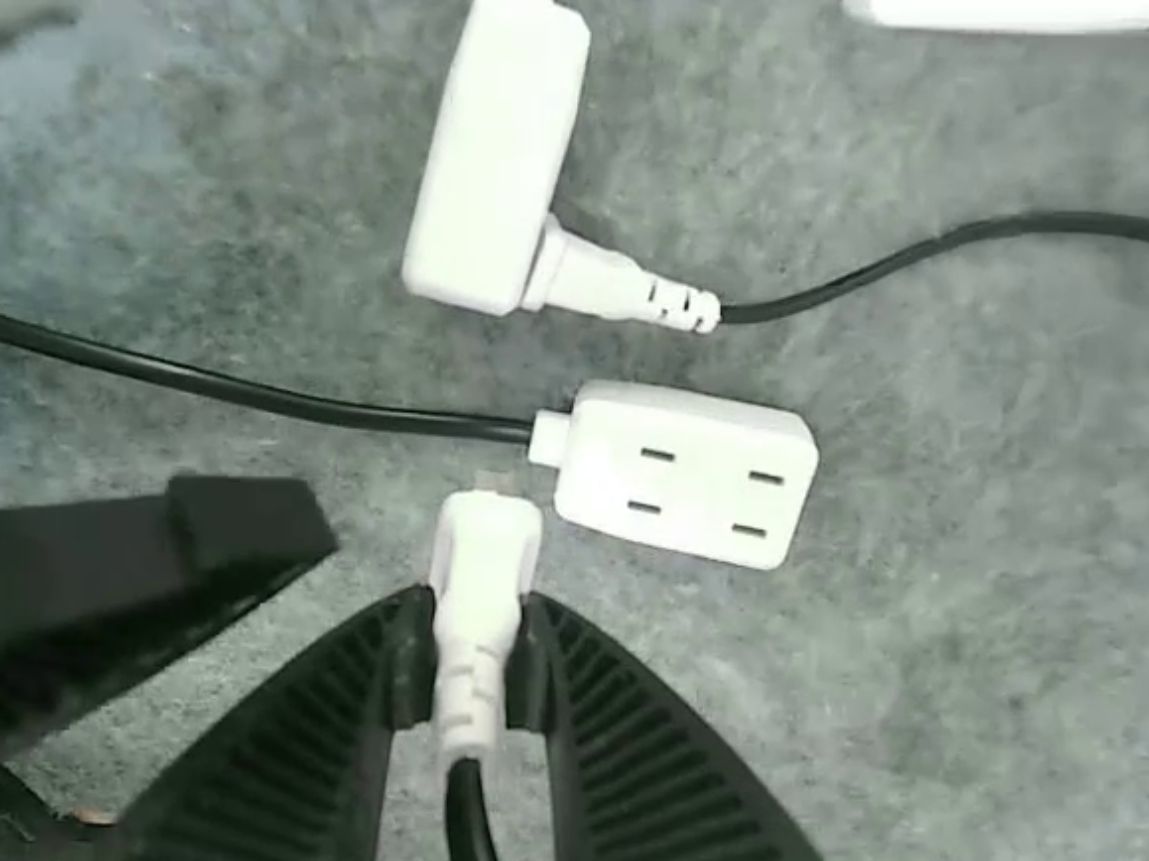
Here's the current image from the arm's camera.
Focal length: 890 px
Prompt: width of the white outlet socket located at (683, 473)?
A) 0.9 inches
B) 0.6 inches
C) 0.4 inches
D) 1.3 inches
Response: D

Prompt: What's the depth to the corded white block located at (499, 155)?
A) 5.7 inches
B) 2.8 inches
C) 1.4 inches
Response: A

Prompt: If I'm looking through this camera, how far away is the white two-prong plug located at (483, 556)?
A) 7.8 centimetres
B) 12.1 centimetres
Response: B

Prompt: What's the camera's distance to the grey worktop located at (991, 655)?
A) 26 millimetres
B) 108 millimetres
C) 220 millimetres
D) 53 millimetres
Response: C

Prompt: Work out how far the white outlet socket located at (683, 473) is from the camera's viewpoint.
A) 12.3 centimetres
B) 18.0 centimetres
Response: B

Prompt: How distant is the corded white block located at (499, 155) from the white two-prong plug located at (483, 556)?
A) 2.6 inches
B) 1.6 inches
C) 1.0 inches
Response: A

